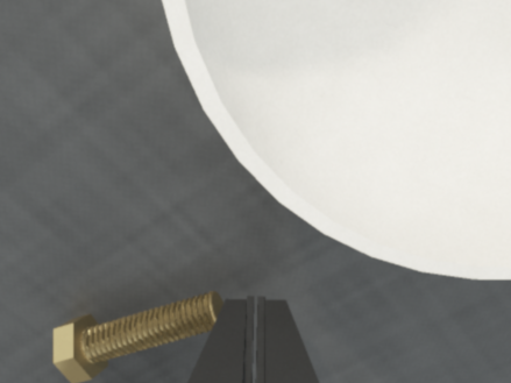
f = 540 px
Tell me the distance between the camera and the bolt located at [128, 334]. Close to 14.0 centimeters.
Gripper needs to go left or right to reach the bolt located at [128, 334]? left
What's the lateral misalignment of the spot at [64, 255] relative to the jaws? About 4.9 centimeters left, I think.
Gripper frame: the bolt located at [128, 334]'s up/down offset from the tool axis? Around 0.5 centimeters down, I think.
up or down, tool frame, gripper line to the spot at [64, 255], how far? Looks like 1.3 centimeters up.
